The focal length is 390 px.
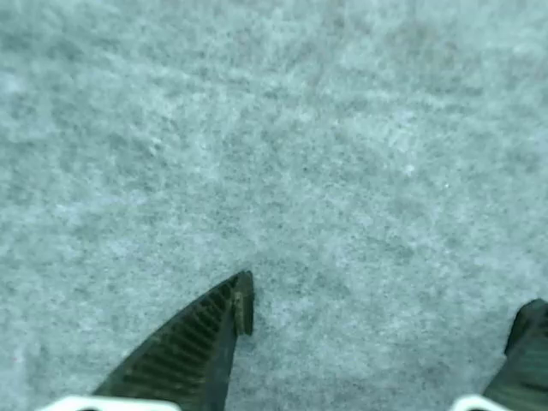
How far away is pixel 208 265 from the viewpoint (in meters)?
0.118

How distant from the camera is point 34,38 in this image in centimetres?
10.7

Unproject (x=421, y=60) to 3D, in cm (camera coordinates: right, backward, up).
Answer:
(3.8, -10.8, 4.1)

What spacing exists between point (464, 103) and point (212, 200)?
78 millimetres

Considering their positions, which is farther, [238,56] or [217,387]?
[238,56]

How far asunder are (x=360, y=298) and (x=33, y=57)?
0.118m

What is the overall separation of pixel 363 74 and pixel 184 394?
0.091 meters

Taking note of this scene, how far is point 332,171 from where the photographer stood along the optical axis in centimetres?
11.3

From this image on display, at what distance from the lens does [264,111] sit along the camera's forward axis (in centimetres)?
11.1

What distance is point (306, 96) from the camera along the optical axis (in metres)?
0.110

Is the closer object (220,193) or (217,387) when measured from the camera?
(217,387)

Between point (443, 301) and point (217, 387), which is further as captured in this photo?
point (443, 301)

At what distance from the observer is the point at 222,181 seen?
0.114m

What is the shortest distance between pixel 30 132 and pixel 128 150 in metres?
0.028

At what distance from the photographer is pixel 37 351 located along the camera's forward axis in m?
0.124

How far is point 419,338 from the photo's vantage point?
0.400 ft

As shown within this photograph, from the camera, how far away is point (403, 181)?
114mm

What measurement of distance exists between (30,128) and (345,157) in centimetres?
9.1

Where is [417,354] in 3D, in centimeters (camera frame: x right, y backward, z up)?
(4.2, -12.3, -4.7)

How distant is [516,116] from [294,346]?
9.5cm

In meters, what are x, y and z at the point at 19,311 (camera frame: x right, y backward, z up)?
(-0.084, -0.122, -0.033)
